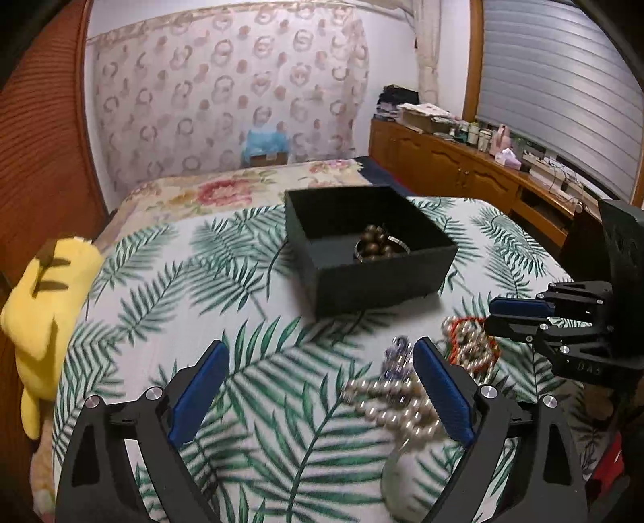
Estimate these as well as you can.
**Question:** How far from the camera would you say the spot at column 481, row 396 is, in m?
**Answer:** 0.064 metres

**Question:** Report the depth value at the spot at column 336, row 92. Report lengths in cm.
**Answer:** 168.8 centimetres

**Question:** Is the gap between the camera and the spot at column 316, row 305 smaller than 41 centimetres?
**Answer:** yes

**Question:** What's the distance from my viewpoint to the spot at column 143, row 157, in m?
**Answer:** 1.463 metres

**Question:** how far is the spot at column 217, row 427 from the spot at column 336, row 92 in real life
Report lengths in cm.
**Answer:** 227.1 centimetres

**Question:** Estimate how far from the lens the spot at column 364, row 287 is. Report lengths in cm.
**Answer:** 18.5 centimetres

